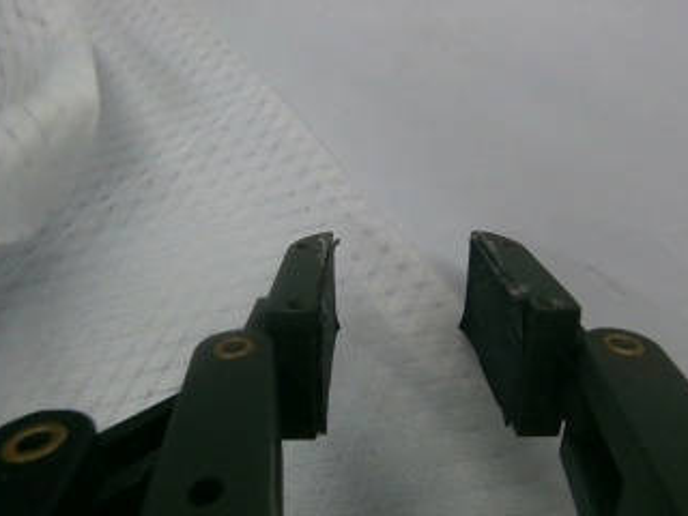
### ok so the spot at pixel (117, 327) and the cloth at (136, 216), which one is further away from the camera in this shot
The cloth at (136, 216).

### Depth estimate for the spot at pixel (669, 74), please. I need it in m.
Approx. 0.128 m.

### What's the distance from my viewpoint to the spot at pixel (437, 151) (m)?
Approx. 0.134 m.

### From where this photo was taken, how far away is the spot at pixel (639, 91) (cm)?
Approx. 12.8 cm.

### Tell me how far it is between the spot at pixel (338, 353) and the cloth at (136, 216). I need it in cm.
Approx. 7.6 cm.

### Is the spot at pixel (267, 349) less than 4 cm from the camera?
No.

